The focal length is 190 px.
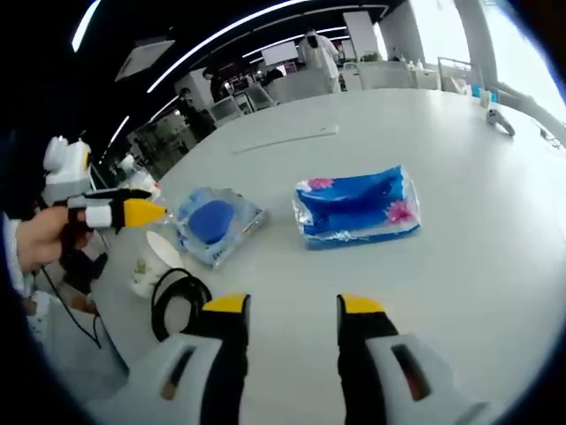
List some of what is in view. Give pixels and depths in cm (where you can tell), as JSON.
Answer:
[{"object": "blue tissue pack", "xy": [355, 205], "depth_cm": 20.3}, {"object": "pouch", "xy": [214, 221], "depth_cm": 27.3}, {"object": "cup", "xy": [157, 262], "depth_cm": 19.2}, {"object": "looping black cable", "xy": [177, 291]}]

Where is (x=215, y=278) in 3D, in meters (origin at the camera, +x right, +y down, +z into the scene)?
(-0.094, 0.080, 0.209)

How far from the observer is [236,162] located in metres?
0.45

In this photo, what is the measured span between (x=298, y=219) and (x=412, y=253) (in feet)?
0.42

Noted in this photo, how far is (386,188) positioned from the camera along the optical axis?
7.45 inches

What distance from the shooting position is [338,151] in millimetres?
332

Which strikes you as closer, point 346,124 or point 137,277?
point 137,277

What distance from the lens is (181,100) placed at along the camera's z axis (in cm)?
352.5

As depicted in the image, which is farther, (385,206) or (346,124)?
(346,124)

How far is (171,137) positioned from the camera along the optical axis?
3.79 meters

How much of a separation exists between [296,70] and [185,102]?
3038 mm

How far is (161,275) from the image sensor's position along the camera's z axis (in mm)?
198

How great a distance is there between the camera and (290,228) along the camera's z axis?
23.0 cm

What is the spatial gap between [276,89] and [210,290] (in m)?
1.57

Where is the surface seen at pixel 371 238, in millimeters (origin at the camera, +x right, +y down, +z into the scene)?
(85, 25, 181)

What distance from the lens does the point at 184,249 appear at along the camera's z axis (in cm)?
26.9

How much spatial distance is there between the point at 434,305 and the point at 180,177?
27.84 inches

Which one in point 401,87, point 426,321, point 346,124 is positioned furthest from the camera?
point 401,87
